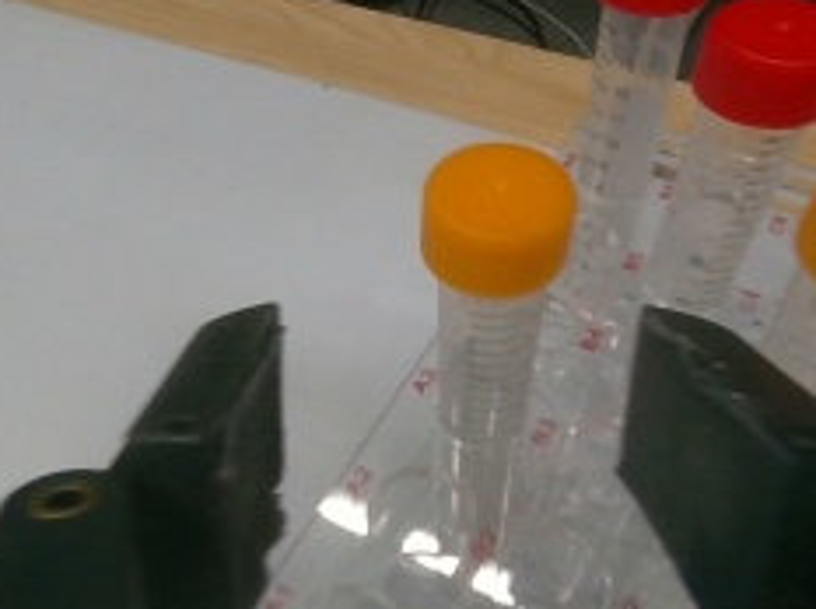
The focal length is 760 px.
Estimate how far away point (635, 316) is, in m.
0.152
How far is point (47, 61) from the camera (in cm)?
36.0
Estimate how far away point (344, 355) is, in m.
0.238
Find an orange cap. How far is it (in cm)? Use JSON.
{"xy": [499, 190], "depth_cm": 10.1}
